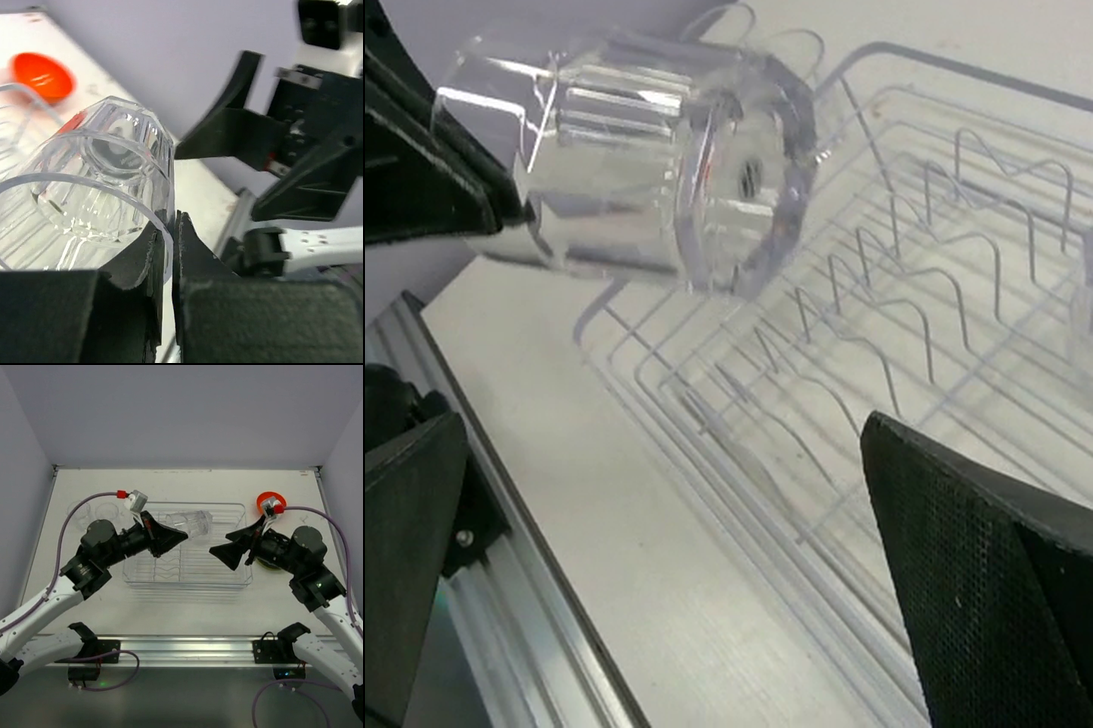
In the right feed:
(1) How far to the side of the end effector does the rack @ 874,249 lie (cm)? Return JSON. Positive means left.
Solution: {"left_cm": -16.3}
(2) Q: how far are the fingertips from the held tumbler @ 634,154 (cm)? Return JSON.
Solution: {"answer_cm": 6.2}
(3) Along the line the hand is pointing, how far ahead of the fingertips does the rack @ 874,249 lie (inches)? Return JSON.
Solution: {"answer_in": 11.7}
